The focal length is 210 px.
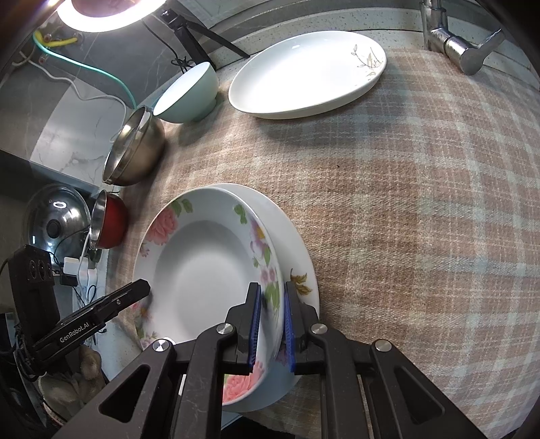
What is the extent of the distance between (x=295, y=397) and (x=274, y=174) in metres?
0.19

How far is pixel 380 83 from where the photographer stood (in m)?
0.14

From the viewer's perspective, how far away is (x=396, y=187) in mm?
129

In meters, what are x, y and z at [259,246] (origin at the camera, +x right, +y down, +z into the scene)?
(-0.008, 0.007, 0.132)

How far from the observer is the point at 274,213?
0.14 metres

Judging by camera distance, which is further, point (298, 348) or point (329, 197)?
point (329, 197)

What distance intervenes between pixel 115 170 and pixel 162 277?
0.18m

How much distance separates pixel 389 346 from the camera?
62 millimetres

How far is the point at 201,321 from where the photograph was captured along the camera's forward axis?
0.17 m

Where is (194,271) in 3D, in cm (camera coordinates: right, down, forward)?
(-7.0, 3.3, 18.0)

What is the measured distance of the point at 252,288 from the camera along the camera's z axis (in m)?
0.11

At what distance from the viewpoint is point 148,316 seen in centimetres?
17.7

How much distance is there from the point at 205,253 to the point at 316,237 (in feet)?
0.31

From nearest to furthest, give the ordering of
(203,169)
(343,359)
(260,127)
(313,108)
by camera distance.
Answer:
(343,359) → (313,108) → (260,127) → (203,169)

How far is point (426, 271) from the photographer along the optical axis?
111 millimetres

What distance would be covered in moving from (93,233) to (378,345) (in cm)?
46.4

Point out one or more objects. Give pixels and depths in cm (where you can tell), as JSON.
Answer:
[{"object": "pot lid", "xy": [53, 220]}, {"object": "white oval plate", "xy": [307, 74], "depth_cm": 19.0}]
